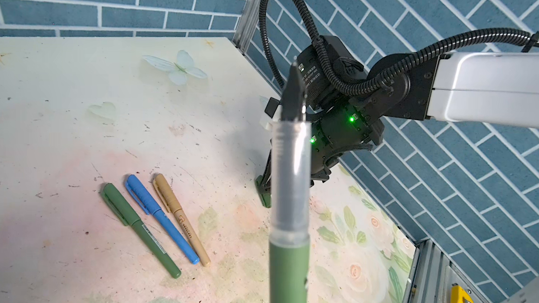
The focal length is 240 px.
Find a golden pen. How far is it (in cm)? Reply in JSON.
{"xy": [162, 187], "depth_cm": 32.9}
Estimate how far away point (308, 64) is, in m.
0.28
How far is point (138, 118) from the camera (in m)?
0.38
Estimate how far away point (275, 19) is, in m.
0.62
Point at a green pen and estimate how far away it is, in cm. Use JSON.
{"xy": [113, 198], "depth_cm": 29.2}
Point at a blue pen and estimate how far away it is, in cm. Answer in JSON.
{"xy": [135, 187], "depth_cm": 31.0}
